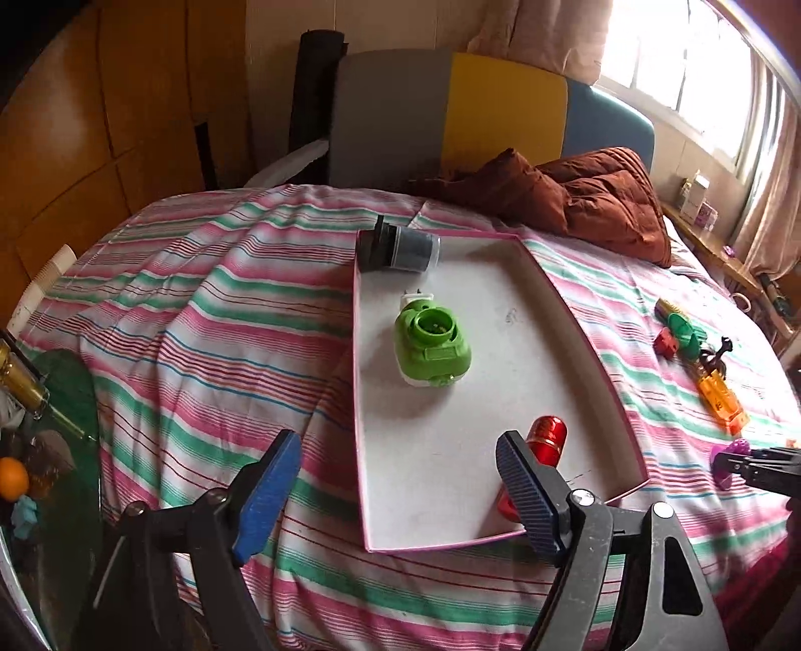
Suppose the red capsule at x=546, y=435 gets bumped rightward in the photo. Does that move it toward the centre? No
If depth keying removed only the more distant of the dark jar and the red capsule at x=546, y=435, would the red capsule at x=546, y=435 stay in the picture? Yes
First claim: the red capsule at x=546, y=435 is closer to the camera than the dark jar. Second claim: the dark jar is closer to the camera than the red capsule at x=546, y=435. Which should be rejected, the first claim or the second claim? The second claim
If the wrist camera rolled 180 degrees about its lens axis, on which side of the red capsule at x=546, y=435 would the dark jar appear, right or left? Right
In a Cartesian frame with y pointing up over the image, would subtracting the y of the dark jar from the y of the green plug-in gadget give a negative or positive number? Negative
